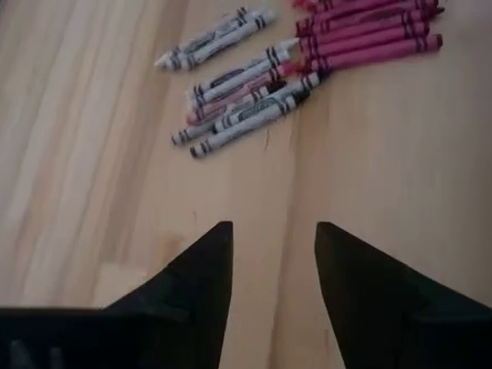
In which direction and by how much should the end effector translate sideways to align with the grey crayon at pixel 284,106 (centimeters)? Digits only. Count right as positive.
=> 1.6
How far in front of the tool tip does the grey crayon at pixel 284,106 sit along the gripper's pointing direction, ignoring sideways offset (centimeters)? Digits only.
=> 14.5
